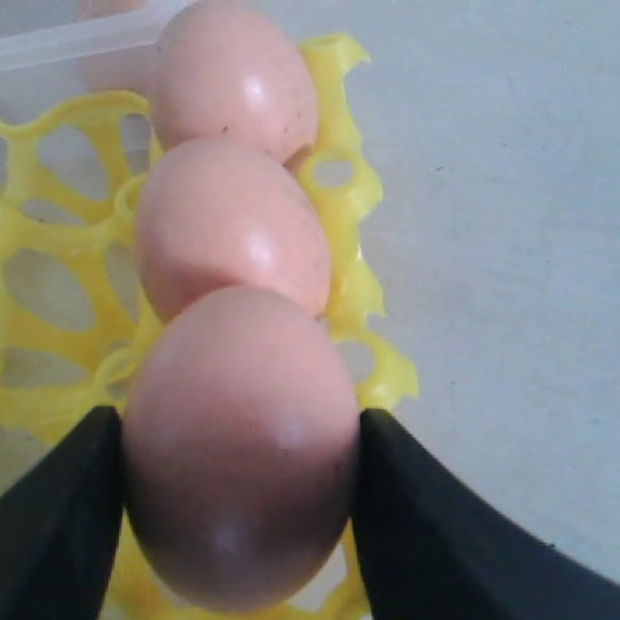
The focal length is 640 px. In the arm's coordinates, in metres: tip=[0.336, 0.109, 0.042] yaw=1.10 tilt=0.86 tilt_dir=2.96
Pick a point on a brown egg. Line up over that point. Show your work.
Brown egg: at (239, 428)
Going straight down, the gripper lands at: (240, 453)
Offset right in the picture ≈ 0.008 m
Offset up in the picture ≈ -0.003 m
Picture right, in the arm's axes = (cos(yaw), sin(yaw)) = (cos(1.10), sin(1.10)) = (0.454, 0.891)
Picture up, in the arm's axes = (-sin(yaw), cos(yaw)) = (-0.891, 0.454)
Move = offset right · picture right + offset up · picture up = 0.008 · (0.454, 0.891) + (-0.003) · (-0.891, 0.454) = (0.006, 0.006) m
New position = tip + move = (0.336, 0.109) + (0.006, 0.006) = (0.342, 0.115) m
Length of the move = √(0.006² + 0.006²) = 0.008 m
Lined up already (within 0.02 m)? 0.008 < 0.02, so yes
